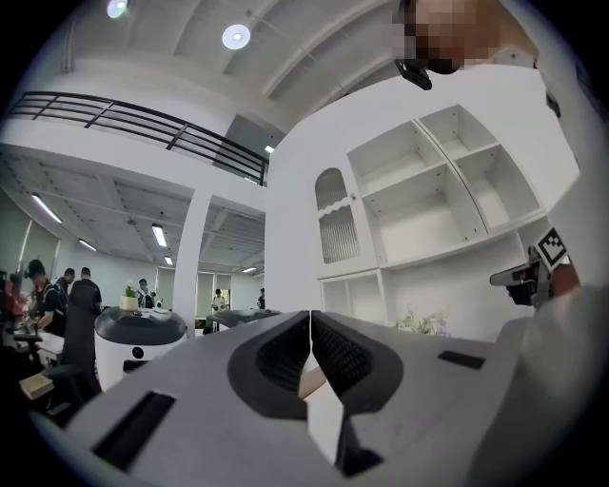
Checking: how far is pixel (191, 271) from my camera right now in mm? Number only.
Answer:
1153
Is the bouquet out past 100 millimeters from the camera? If it isn't there, say none.
Answer:
Yes
how far away is pixel (331, 275) from the camera in this shot
Measure in mm. Number only.
Answer:
618
